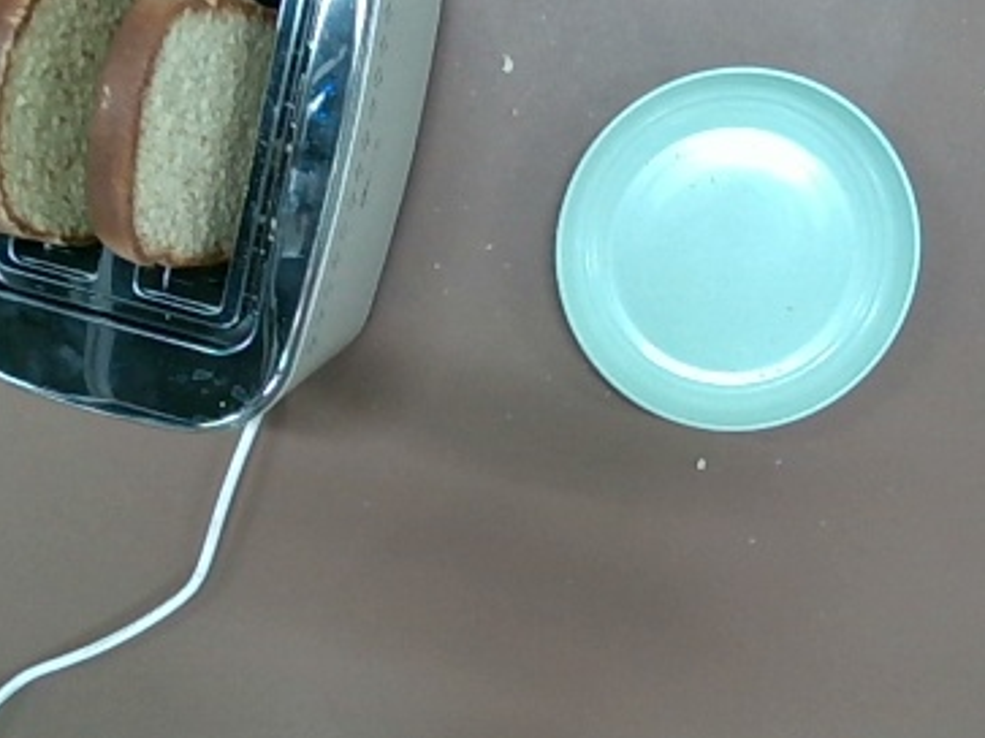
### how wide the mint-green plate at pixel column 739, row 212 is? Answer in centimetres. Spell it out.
twenty centimetres

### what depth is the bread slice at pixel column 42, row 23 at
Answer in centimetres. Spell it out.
thirty-seven centimetres

